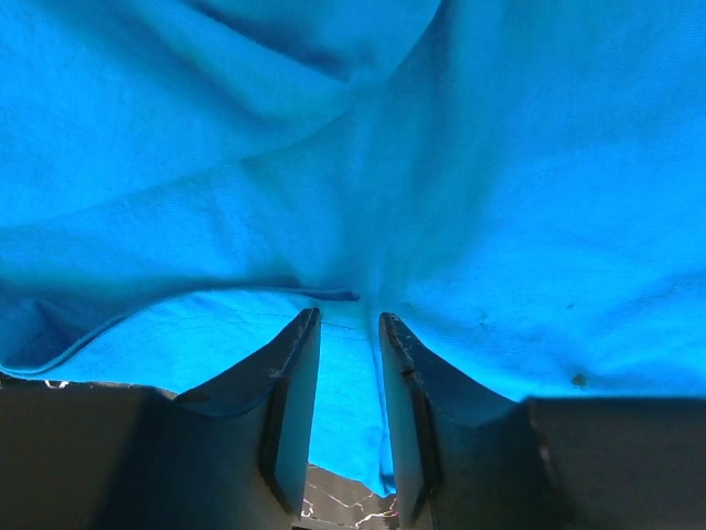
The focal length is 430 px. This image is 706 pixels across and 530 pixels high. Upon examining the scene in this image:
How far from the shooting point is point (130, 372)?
7.43 inches

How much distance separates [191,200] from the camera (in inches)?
5.71

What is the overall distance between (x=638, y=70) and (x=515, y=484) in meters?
0.117

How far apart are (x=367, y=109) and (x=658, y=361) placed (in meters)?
0.147

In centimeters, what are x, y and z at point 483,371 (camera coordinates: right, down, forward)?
(5.3, 4.2, 17.5)

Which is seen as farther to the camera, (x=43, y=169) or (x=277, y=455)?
(x=43, y=169)

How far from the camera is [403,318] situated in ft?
0.542

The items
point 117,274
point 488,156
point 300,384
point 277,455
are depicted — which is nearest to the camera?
point 277,455

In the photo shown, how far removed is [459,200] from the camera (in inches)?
5.36

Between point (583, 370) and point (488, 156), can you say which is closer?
point (488, 156)

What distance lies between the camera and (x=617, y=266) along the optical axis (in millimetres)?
143

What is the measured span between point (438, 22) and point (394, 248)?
6.9 cm

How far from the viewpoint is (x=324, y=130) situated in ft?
0.422

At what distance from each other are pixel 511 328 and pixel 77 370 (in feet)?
0.571

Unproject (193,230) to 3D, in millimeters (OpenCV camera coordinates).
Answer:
(-57, -14, 151)

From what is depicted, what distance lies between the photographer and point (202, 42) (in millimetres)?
116

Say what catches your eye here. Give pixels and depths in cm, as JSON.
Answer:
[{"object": "blue cloth", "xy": [441, 166], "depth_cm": 13.1}]

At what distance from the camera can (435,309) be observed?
161mm
